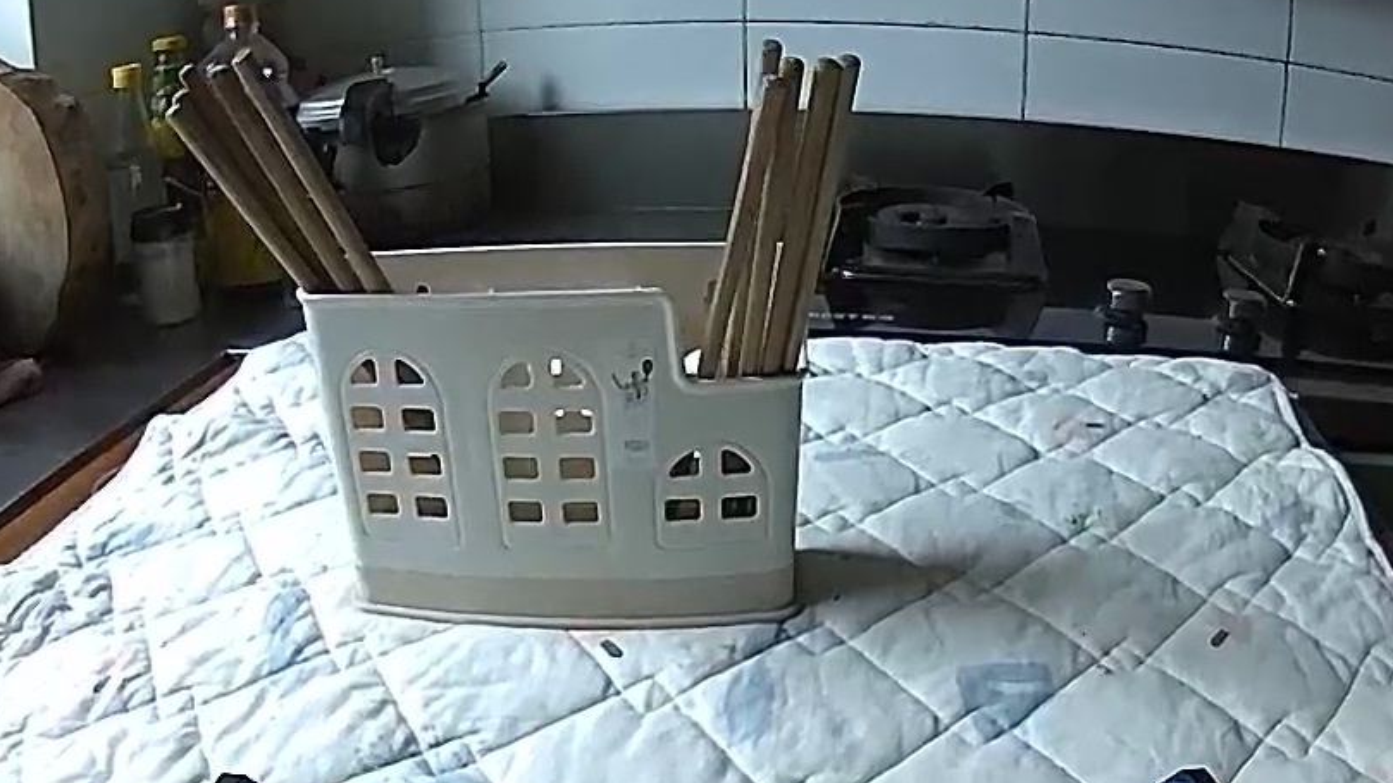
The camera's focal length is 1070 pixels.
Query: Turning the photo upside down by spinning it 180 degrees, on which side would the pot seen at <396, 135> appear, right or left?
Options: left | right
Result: right
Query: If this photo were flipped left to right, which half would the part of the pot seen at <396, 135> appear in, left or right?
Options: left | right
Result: right
